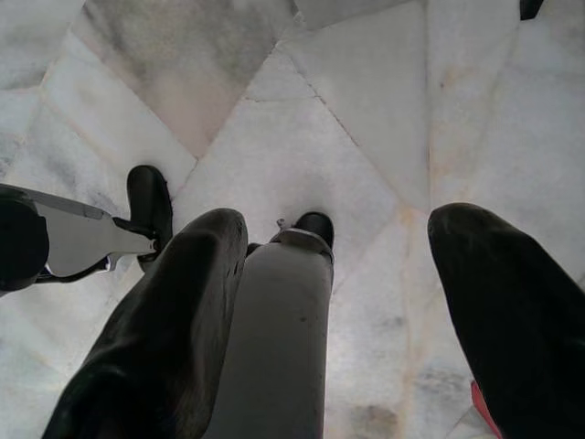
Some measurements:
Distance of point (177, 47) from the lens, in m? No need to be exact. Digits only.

0.62

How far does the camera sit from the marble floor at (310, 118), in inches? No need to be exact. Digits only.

24

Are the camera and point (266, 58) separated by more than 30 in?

no

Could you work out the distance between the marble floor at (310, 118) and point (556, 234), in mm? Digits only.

444

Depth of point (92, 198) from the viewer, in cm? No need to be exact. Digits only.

67

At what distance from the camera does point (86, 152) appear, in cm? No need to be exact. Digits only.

66

